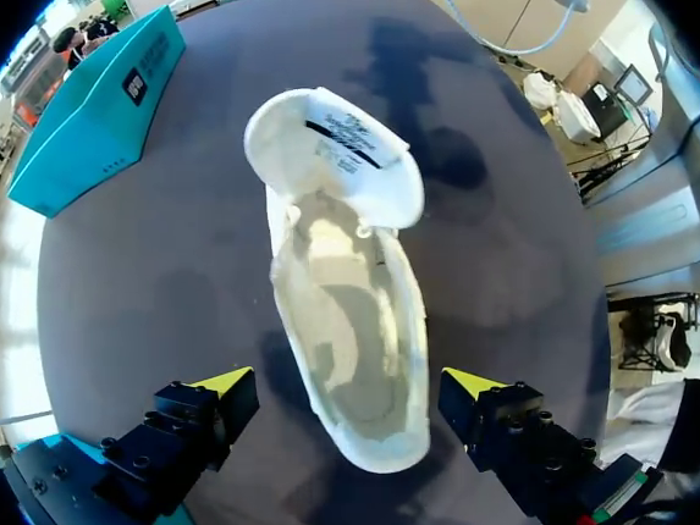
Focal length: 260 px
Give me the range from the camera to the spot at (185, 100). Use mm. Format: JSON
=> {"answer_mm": 282}
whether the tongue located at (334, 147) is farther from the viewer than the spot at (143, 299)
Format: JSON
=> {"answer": false}
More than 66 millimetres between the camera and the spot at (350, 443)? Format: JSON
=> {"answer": true}
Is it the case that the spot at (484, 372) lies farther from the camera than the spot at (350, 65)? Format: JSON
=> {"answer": false}
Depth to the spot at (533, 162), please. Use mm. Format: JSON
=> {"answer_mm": 281}
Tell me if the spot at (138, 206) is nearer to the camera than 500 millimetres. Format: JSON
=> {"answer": true}
